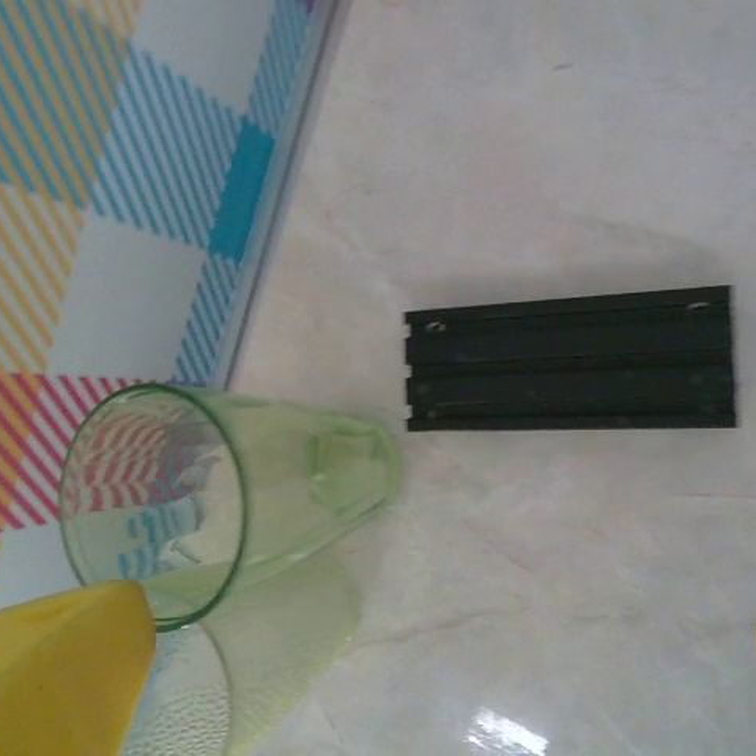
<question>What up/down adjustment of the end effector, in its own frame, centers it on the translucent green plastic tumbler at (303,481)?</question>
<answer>It's 2.4 in down.</answer>
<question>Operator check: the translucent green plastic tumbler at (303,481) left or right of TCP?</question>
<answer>Looks like left.</answer>
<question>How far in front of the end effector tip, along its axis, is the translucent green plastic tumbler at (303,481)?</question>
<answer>Looks like 4.7 in.</answer>
